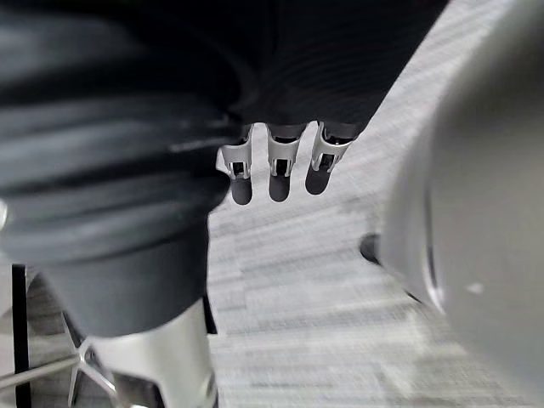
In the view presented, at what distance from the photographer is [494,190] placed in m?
0.13

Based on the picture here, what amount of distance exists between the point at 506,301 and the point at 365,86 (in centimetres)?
14.5

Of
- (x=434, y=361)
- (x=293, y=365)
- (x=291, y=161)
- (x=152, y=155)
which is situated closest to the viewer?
(x=152, y=155)

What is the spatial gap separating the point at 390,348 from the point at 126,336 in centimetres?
55.7

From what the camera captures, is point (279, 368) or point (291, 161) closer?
point (291, 161)

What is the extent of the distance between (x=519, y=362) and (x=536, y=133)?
120 mm

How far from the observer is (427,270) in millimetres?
179

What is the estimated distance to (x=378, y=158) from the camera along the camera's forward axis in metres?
0.53

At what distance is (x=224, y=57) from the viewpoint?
1.75 inches

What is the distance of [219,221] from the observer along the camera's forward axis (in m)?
0.70

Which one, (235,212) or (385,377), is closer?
(385,377)

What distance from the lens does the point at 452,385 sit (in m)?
0.45

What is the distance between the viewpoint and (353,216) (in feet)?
1.78

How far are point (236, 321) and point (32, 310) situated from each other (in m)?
0.88

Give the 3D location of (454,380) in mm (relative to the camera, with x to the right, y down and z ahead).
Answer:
(333, 292, 445)

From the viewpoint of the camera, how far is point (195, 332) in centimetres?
7.5

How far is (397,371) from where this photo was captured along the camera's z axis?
48.4 centimetres

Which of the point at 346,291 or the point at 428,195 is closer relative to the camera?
the point at 428,195

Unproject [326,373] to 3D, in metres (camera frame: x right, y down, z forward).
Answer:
(0.130, 0.337, 0.543)

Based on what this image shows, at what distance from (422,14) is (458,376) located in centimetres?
59.5

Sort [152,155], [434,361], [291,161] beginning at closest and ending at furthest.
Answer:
[152,155]
[291,161]
[434,361]

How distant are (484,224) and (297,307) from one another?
49.0cm

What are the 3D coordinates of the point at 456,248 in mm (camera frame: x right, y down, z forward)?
(116, 21, 156)
